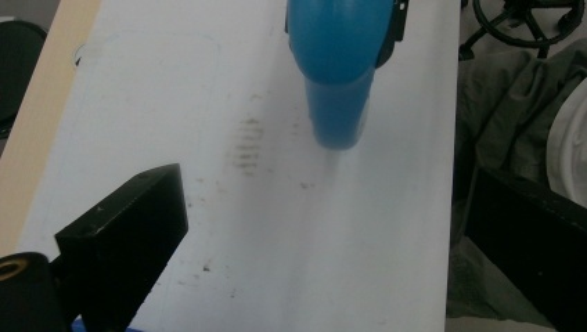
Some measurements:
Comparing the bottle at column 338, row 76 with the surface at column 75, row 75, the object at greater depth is the surface at column 75, row 75.
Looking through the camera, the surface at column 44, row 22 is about 84.3cm away.
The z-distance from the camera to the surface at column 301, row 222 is 33.9cm.
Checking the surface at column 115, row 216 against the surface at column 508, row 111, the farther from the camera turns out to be the surface at column 508, row 111.
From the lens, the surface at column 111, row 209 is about 6.7cm away.
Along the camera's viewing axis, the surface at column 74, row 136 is 39.6cm out.
